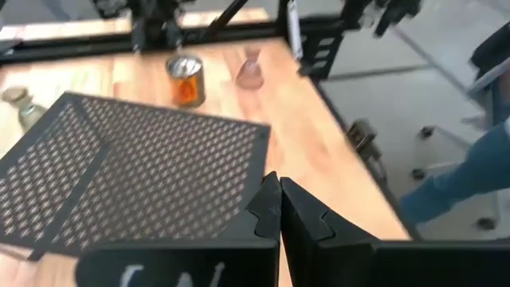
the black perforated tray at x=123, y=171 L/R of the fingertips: Left.
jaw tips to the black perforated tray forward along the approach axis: 190 mm.
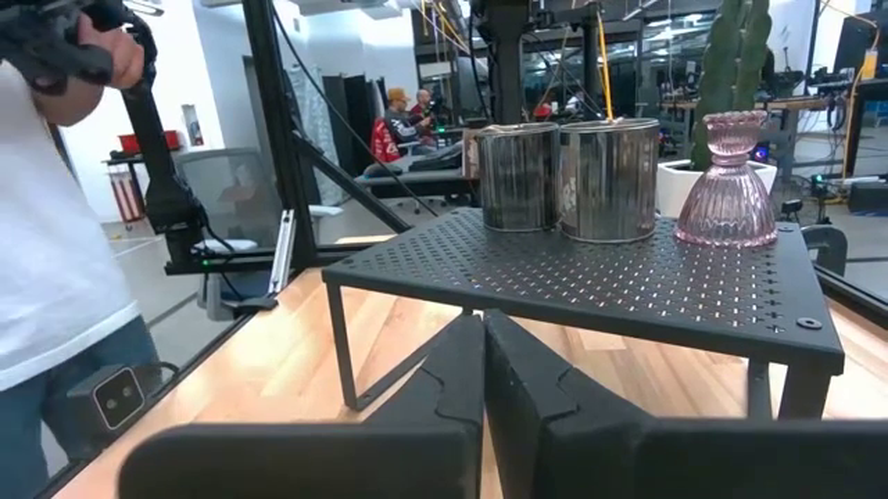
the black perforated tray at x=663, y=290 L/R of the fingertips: Right.
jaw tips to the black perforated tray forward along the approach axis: 145 mm.
